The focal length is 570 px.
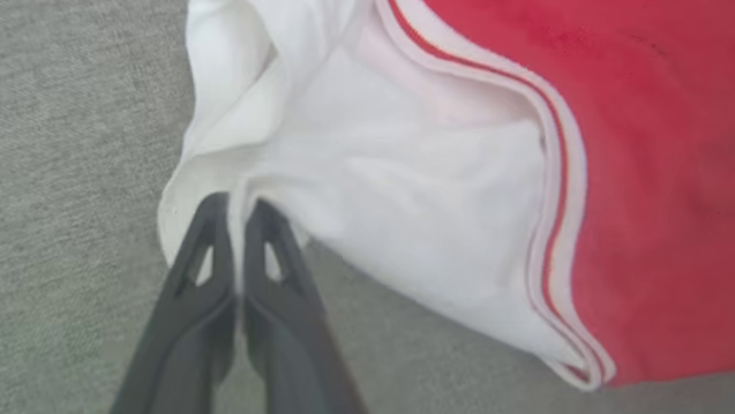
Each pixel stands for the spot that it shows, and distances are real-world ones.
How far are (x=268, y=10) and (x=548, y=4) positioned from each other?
0.315 feet

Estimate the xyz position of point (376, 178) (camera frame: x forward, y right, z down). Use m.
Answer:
(0.139, 0.002, -0.007)

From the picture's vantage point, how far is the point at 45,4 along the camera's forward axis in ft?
0.436

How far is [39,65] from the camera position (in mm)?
130

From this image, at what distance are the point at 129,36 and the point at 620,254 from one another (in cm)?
14.4

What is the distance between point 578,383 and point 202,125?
12.0 cm

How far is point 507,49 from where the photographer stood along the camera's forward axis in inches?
6.69

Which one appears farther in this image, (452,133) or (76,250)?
(452,133)

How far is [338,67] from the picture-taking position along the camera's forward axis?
14.5 centimetres

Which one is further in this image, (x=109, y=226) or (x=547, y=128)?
(x=547, y=128)

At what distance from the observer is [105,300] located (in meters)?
0.127

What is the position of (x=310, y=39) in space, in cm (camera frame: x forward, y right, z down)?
(13.2, -1.3, -4.0)

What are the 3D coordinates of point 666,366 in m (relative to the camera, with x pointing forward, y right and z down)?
(0.168, 0.079, 0.042)

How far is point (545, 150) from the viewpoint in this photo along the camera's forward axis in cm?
16.1

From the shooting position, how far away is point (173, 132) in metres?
0.138

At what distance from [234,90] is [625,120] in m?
0.115

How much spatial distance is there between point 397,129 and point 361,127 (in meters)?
0.010

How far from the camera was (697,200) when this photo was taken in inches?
6.81

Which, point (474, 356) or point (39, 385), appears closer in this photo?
point (39, 385)

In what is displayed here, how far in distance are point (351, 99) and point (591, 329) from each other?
0.287 ft

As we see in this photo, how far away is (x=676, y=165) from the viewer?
0.566 feet
